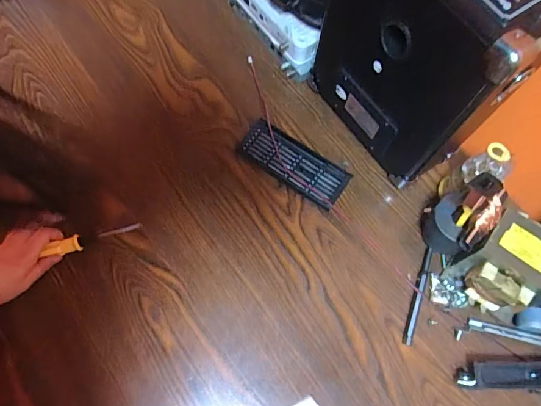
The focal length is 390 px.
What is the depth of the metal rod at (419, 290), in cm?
47.9
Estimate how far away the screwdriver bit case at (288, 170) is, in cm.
53.2
